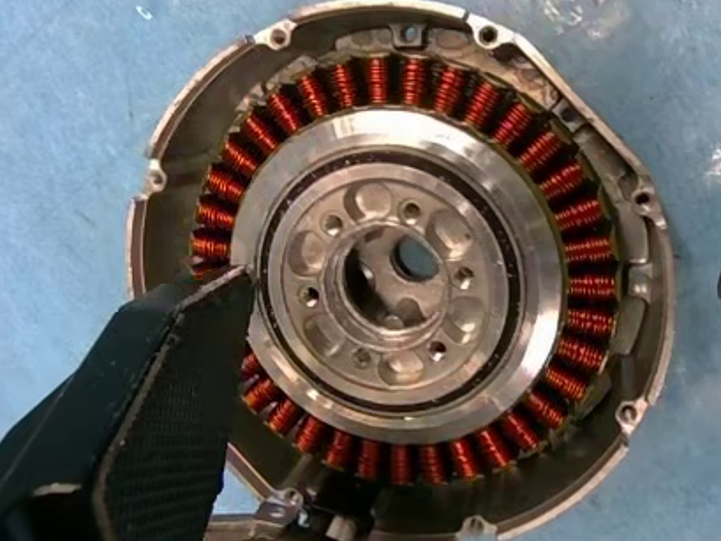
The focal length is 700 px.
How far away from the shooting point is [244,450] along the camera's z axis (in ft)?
0.447

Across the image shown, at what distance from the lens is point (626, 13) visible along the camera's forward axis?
0.122m

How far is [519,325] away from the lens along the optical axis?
0.378ft

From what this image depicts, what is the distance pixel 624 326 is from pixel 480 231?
3.0cm

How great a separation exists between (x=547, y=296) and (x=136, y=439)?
7.0 cm

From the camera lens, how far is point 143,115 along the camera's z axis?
0.540 ft

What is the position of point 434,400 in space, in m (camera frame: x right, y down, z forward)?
(0.013, 0.023, 0.123)

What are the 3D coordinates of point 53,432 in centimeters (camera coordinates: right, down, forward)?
(-2.7, 1.4, 6.5)

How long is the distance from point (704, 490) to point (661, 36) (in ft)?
0.303

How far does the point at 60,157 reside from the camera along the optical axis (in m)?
0.176

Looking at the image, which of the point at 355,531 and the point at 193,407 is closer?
the point at 193,407

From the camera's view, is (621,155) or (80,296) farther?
(80,296)

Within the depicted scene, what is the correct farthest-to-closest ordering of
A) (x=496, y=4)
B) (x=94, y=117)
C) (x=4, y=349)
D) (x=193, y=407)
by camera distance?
(x=4, y=349) → (x=94, y=117) → (x=496, y=4) → (x=193, y=407)

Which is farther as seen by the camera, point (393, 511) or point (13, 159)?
point (13, 159)

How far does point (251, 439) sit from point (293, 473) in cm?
1.0

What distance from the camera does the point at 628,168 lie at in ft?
0.354

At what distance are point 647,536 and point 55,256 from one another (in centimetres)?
15.6

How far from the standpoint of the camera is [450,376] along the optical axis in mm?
120

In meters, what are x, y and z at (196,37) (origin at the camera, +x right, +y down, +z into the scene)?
(-0.036, -0.052, 0.154)

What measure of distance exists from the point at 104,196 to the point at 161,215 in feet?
0.171

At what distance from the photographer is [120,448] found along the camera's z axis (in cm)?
6.4

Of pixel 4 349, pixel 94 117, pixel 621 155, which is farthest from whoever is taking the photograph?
pixel 4 349

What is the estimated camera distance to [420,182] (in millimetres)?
113
